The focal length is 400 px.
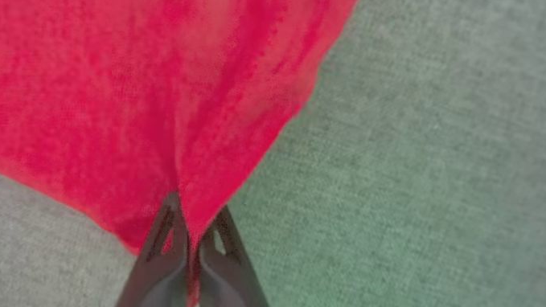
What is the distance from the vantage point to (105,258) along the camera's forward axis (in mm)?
106

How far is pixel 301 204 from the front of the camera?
0.108 meters

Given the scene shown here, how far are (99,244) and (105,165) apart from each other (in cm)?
2.5

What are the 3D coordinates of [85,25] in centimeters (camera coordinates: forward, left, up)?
(9.3, 4.7, 3.3)

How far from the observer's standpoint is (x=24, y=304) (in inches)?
4.24

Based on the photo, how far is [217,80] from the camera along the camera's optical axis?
0.306 feet

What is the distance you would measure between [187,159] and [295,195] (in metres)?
0.031

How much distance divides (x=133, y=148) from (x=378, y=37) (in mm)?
67

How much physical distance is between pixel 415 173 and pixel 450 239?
0.019 meters

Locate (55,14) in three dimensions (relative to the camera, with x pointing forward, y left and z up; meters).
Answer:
(0.093, 0.055, 0.036)

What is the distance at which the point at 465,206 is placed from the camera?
0.361 ft

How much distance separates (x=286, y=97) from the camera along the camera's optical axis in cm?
9.4

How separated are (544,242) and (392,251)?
1.46 inches

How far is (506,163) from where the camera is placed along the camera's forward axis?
0.359 ft

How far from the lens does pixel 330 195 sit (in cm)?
10.8

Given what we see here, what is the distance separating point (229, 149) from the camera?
3.67 inches

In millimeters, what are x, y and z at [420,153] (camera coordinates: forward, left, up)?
(108, -36, 0)
